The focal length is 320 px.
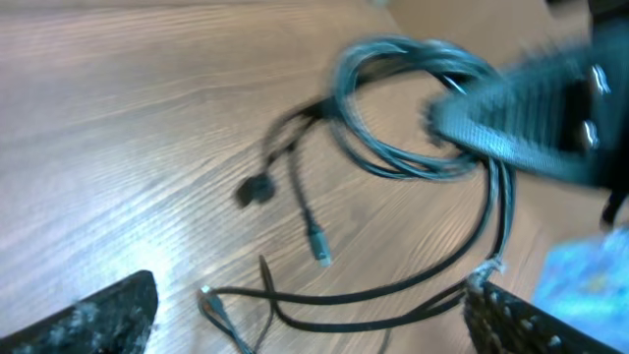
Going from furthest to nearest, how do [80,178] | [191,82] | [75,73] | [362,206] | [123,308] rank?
1. [362,206]
2. [191,82]
3. [75,73]
4. [80,178]
5. [123,308]

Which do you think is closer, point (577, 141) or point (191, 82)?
point (577, 141)

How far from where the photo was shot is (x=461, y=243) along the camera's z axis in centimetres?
62.4

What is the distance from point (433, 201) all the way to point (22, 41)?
0.66m

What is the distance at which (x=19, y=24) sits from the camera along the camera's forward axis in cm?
36.6

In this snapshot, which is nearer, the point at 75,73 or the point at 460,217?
the point at 75,73

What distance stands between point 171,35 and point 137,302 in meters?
0.48

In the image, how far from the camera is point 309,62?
610 millimetres

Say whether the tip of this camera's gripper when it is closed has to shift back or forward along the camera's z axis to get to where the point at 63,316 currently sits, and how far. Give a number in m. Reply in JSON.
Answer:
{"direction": "back", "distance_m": 0.030}

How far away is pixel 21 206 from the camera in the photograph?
0.985 feet

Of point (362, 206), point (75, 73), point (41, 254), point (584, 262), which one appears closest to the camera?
point (41, 254)

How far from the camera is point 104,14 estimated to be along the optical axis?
16.82 inches

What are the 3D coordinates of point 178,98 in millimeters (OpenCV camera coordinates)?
(-187, -107, 434)

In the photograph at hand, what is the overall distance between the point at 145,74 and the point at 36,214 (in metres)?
0.21

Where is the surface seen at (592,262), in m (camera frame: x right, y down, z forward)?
(0.702, 0.215, 0.802)

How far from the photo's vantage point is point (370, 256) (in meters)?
0.49

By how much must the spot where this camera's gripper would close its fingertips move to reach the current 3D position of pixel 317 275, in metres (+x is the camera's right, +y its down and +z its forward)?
(0.004, 0.100, 0.339)

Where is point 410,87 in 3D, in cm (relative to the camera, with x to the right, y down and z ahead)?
(22.9, -21.9, 77.2)

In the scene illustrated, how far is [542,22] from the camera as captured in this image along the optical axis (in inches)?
26.57

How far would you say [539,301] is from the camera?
3.039 feet

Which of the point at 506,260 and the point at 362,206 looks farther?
the point at 506,260

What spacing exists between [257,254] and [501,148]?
32.4cm

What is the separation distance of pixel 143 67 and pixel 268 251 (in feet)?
0.97

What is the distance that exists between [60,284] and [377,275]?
0.39m

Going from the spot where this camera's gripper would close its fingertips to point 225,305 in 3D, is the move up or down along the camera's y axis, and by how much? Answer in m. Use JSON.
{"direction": "down", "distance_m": 0.110}

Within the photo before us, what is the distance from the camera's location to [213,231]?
0.39m

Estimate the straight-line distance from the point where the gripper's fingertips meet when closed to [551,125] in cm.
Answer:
12.4
